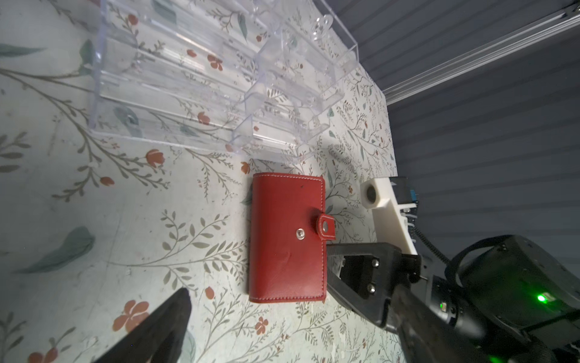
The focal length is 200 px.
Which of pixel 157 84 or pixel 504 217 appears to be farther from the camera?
pixel 504 217

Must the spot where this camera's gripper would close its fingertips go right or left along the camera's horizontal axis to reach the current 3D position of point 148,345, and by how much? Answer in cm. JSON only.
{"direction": "left", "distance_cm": 4.9}

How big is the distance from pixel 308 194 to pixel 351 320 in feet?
0.721

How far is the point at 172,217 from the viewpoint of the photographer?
0.481 ft

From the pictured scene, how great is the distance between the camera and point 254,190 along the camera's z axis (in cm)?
19.0

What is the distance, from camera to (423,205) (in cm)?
62.2

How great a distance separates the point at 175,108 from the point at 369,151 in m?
0.418

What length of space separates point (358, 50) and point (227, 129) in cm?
51.4

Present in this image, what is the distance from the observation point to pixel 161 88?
15.6 cm

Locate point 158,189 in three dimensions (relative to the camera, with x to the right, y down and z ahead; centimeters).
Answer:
(-9.2, 0.5, 14.3)

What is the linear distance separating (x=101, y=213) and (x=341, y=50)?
1.604 feet

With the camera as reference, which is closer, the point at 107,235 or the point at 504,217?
the point at 107,235

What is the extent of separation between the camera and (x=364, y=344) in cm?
31.3

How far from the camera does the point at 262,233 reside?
0.175m

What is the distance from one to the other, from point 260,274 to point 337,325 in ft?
0.569

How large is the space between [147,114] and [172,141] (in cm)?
2.3

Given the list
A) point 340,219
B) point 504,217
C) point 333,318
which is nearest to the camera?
point 333,318

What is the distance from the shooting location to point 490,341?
0.179 meters

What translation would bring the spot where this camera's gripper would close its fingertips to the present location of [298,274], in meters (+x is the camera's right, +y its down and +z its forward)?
(0.007, 0.024, 0.077)

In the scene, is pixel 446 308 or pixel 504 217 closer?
pixel 446 308

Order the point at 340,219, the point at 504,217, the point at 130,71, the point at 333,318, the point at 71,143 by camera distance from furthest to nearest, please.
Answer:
1. the point at 504,217
2. the point at 340,219
3. the point at 333,318
4. the point at 130,71
5. the point at 71,143

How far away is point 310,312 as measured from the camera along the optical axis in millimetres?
236

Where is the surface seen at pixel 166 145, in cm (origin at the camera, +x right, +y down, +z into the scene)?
(-9.2, -2.5, 15.1)

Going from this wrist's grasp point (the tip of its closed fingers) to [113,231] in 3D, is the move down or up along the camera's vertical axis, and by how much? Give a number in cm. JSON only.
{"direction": "up", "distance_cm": 2.2}

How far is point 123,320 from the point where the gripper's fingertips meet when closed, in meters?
0.103

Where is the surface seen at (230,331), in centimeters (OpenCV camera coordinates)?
(-4.8, 11.4, 16.4)

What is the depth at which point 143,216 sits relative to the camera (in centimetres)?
13.4
